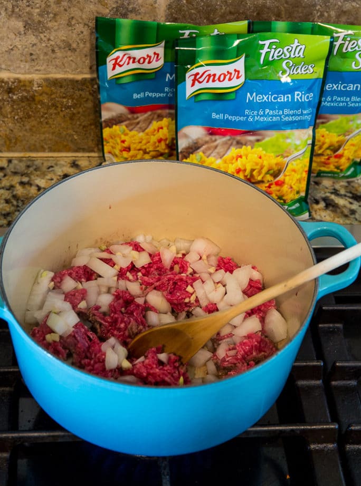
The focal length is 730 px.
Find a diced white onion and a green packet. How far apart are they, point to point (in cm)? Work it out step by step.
Diced white onion: pixel (39, 290), depth ≈ 62.6 cm
Green packet: pixel (253, 108), depth ≈ 67.4 cm
Difference in the image plane ≈ 25.2 cm
Depth difference = 67.4 - 62.6 = 4.8 cm
Total distance = √(difference in the image plane² + depth difference²) = √(25.2² + 4.8²) = 25.7 cm
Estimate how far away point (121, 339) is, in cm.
60.7
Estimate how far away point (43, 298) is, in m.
0.625
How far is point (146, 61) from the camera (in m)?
0.672
